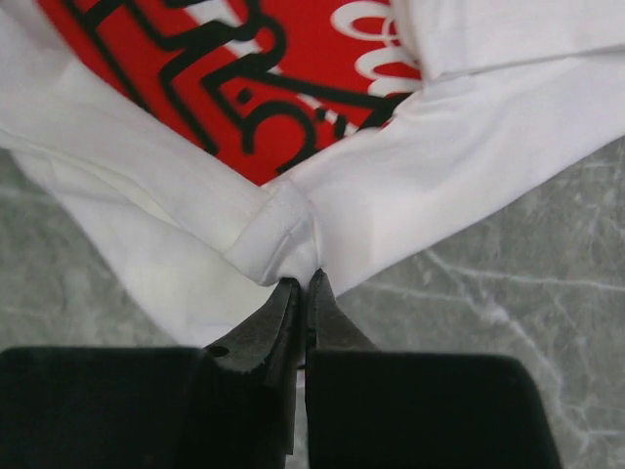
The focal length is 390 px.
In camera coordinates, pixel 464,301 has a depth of 24 cm.
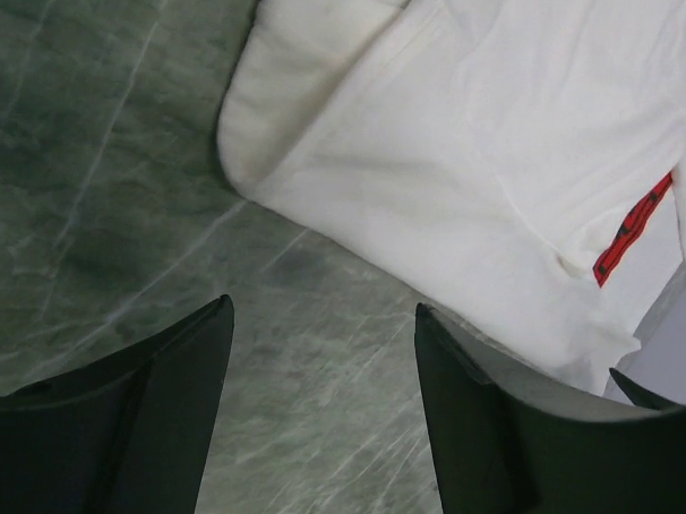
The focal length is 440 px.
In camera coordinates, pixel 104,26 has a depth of 11 cm.
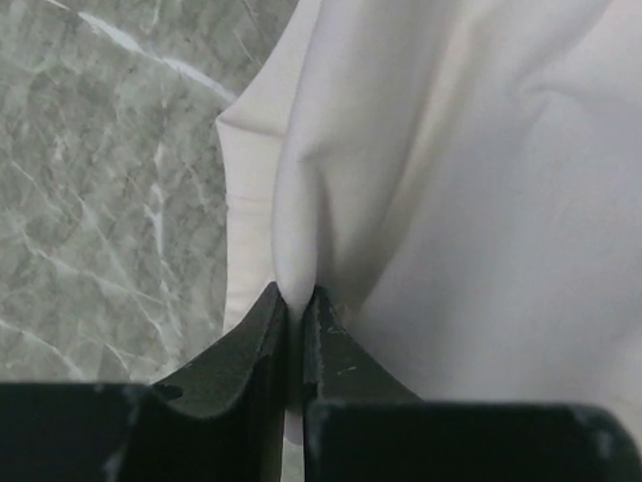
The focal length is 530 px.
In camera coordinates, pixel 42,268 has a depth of 21 cm.
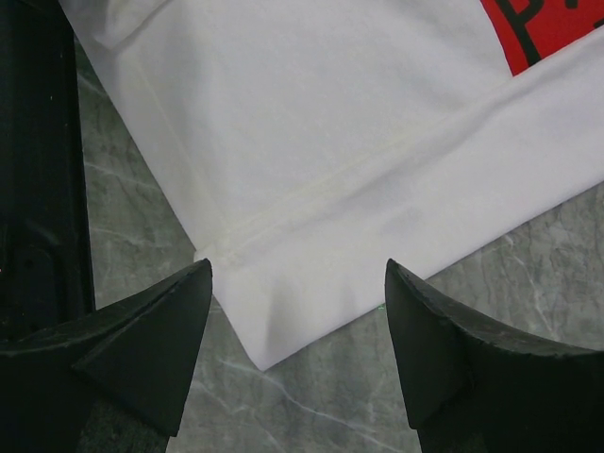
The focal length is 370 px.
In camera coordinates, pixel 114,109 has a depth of 23 cm.
